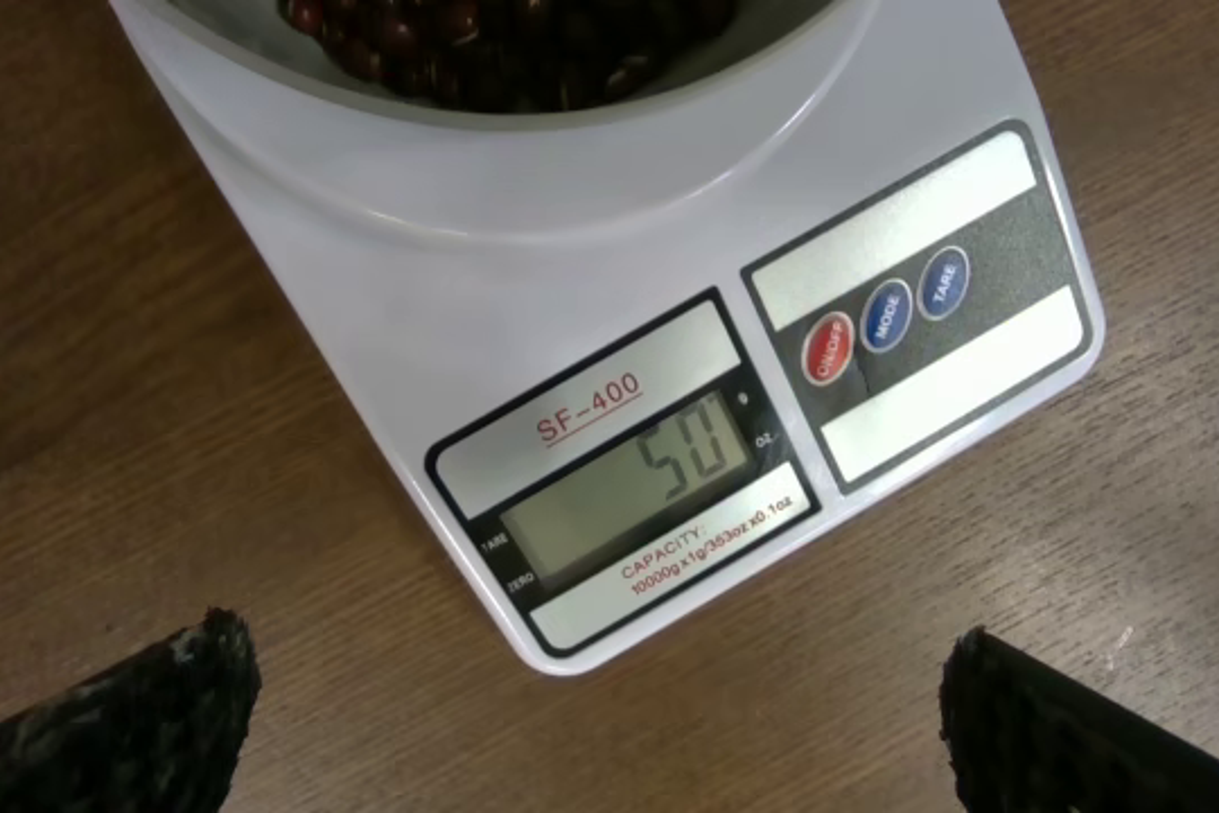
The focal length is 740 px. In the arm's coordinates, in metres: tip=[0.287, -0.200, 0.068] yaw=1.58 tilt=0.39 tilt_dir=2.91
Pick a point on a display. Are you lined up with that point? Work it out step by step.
Display: pixel (685, 455)
Going straight down, the gripper lands at: (580, 547)
Error right in the image ≈ 0.022 m
Error up in the image ≈ 0.019 m
Image right, in the arm's axes = (cos(yaw), sin(yaw)) = (cos(1.58), sin(1.58)) = (-0.009, 1.000)
Image up, in the arm's axes = (-sin(yaw), cos(yaw)) = (-1.000, -0.009)
Move = error right × image right + error up × image up = 0.022 × (-0.009, 1.000) + 0.019 × (-1.000, -0.009) = (-0.019, 0.022) m
New position = tip + move = (0.287, -0.200) + (-0.019, 0.022) = (0.268, -0.178) m
Length of the move = √((-0.019)² + 0.022²) = 0.029 m
Lined up (within 0.02 m)? 0.029 ≥ 0.02, so no
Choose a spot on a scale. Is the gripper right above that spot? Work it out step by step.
Scale: pixel (685, 306)
Going straight down, the gripper lands at: (580, 547)
Error right in the image ≈ 0.020 m
Error up in the image ≈ 0.050 m
Image right, in the arm's axes = (cos(yaw), sin(yaw)) = (cos(1.58), sin(1.58)) = (-0.009, 1.000)
Image up, in the arm's axes = (-sin(yaw), cos(yaw)) = (-1.000, -0.009)
Move = error right × image right + error up × image up = 0.020 × (-0.009, 1.000) + 0.050 × (-1.000, -0.009) = (-0.050, 0.020) m
New position = tip + move = (0.287, -0.200) + (-0.050, 0.020) = (0.237, -0.180) m
Length of the move = √((-0.050)² + 0.020²) = 0.054 m
Lined up (within 0.02 m)? 0.054 ≥ 0.02, so no
